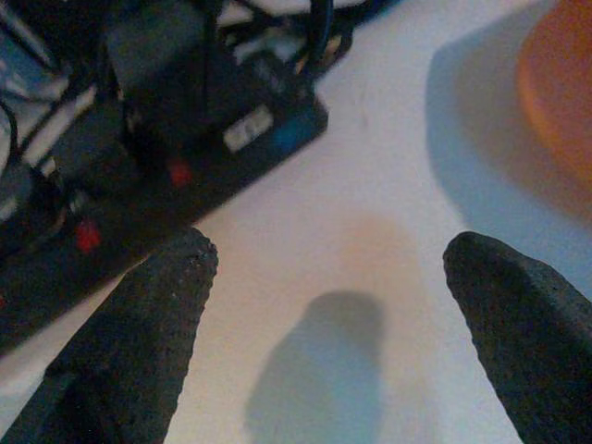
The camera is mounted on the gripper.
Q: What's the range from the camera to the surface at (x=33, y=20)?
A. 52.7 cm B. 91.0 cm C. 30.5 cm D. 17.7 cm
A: C.
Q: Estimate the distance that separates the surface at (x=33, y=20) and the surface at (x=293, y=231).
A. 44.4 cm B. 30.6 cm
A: B.
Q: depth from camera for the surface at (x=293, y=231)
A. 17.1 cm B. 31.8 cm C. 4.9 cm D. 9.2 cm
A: A.
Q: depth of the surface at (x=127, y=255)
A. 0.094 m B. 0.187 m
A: B.
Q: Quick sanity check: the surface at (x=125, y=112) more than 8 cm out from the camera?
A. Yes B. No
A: A.
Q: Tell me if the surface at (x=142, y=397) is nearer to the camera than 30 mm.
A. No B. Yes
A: A.
